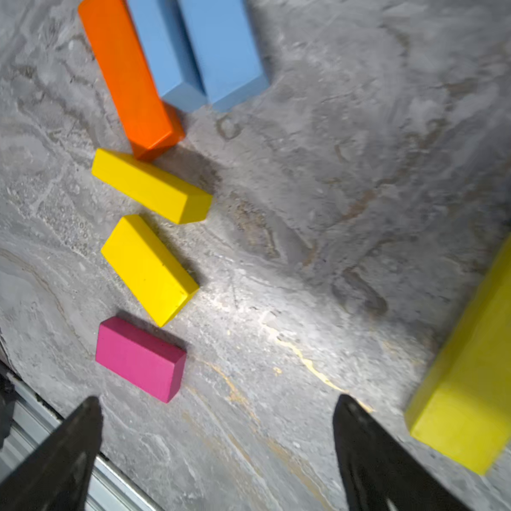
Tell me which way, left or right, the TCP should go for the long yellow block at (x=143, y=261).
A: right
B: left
B

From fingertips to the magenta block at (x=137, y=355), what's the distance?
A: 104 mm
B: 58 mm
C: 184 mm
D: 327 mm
A

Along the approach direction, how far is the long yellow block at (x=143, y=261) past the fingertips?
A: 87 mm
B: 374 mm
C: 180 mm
A

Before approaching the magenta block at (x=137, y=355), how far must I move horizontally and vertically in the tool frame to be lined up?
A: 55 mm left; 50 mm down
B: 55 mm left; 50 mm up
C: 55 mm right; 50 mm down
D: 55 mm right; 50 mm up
A

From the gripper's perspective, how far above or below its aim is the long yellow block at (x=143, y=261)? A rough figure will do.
6 mm up

